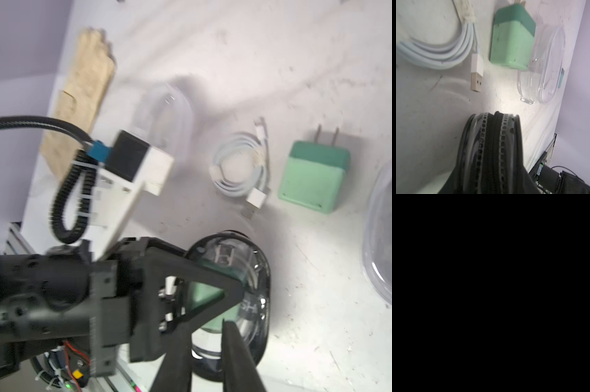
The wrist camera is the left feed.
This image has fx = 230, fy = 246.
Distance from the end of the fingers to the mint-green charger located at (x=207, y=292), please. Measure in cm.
~8.8 cm
